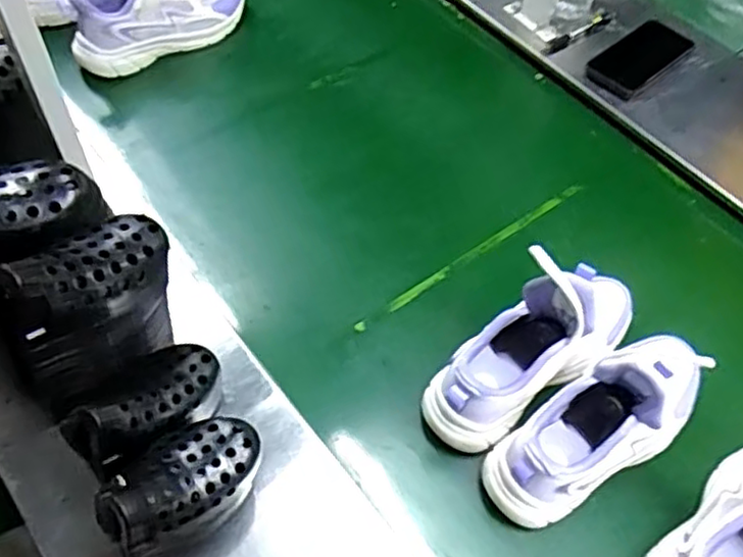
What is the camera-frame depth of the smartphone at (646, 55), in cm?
94.4
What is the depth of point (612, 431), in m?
0.579
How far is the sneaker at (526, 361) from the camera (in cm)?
65.2
